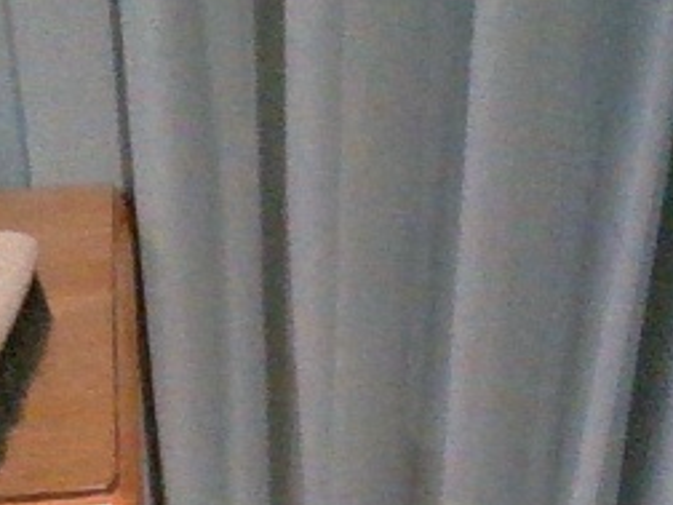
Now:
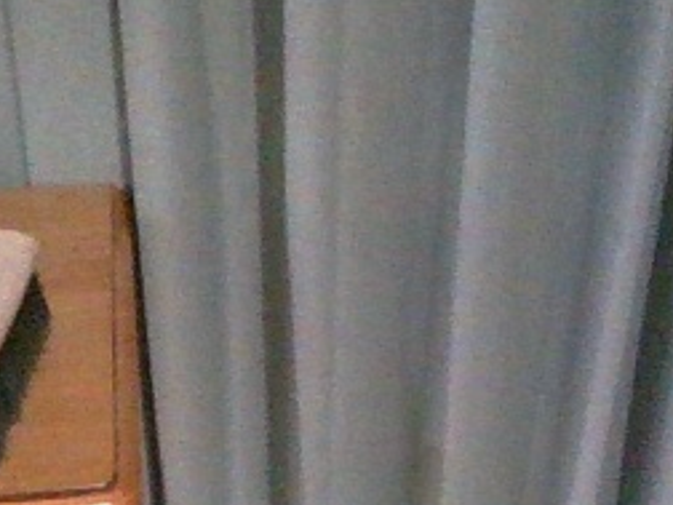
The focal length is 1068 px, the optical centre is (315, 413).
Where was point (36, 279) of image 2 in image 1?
[37, 280]
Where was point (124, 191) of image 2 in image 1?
[124, 192]
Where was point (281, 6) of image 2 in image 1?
[283, 7]
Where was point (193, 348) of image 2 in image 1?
[194, 349]
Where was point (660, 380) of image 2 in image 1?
[661, 382]
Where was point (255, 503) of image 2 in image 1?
[255, 504]
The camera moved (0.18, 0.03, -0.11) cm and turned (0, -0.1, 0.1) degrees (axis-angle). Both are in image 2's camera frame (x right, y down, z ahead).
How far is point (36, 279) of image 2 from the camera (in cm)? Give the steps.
Same point in image 1: (37, 280)
Lens distortion: small
Corrected for the turn = (37, 280) rotated by (0, 0.1, -0.1) degrees = (39, 281)
Shift in x = 39 - 36 = 3 px, too small to triangulate
Depth ~ 60.3 cm
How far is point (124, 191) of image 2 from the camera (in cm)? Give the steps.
Same point in image 1: (124, 192)
Lens distortion: small
Corrected for the turn = (124, 192) rotated by (0, 0.1, -0.1) degrees = (126, 192)
Shift in x = 126 - 124 = 2 px, too small to triangulate
Depth ~ 76.4 cm
